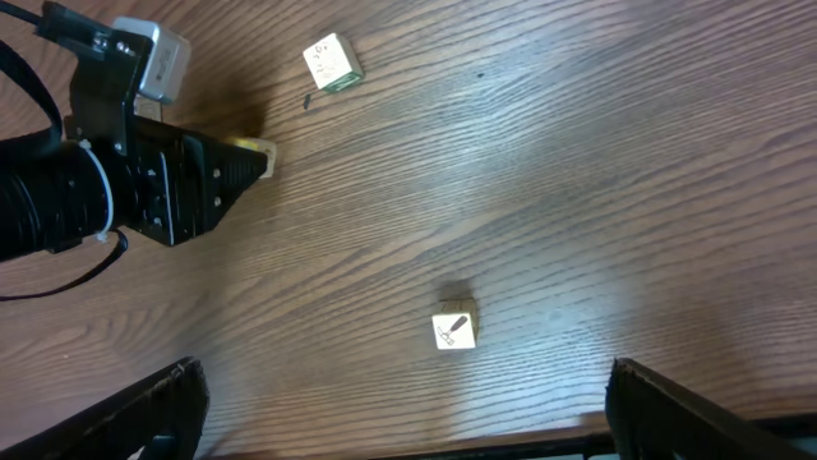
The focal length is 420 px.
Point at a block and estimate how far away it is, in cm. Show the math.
Position in the image: (455, 323)
Endpoints: (454, 301), (457, 348)
Span in pixels = √((457 − 454)² + (348 − 301)²) = 47 px
Real span ≈ 3.7 cm
Depth = focal length × real span ÷ span in pixels = 420 × 3.7 ÷ 47 = 33.1 cm
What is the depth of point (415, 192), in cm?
34.0
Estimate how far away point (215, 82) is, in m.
0.368
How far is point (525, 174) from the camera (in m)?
0.315
